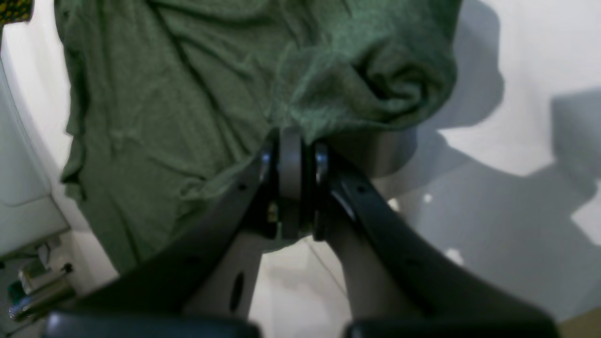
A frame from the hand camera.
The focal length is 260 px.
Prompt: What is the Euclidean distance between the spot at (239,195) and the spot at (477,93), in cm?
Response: I get 13.5 cm.

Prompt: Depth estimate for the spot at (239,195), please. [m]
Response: About 0.080 m.

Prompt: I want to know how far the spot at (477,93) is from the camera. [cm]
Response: Looks like 13.6 cm.

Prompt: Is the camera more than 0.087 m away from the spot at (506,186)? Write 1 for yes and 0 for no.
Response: 1

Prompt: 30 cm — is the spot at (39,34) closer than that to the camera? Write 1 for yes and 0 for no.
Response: 0

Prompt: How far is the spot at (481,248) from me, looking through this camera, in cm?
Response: 15.4 cm from the camera.

